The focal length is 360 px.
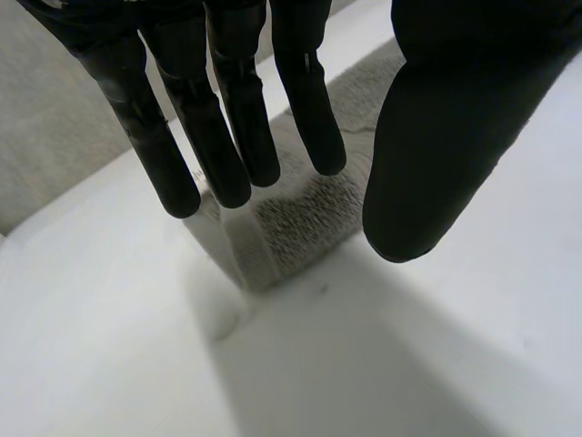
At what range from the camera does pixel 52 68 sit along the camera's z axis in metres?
0.568

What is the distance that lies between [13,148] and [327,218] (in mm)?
635

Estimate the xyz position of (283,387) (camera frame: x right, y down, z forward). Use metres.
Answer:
(-0.003, 0.068, 0.145)

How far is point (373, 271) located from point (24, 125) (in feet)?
2.142

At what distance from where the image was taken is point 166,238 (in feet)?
0.963

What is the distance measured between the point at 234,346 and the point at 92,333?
0.126 meters

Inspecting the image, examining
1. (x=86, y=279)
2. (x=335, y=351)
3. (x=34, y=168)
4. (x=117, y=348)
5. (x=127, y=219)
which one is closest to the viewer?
(x=335, y=351)

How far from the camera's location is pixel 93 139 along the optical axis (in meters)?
0.629

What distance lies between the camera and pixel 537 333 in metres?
0.123

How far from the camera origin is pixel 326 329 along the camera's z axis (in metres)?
0.156

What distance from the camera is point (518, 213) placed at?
16.0 cm

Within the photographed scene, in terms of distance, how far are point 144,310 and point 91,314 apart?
0.190ft

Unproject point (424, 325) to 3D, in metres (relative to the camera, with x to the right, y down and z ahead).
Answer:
(0.052, 0.041, 0.139)

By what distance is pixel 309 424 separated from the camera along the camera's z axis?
12.9cm

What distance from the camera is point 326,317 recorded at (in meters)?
0.161

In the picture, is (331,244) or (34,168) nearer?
(331,244)

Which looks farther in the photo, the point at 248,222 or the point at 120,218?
the point at 120,218

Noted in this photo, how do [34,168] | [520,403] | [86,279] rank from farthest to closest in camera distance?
[34,168], [86,279], [520,403]

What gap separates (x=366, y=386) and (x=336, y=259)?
68mm

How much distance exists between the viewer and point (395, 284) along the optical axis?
15.8cm

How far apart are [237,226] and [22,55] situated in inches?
23.36

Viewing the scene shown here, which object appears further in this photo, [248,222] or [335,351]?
[248,222]

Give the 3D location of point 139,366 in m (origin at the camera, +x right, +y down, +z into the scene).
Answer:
(-0.083, 0.079, 0.193)
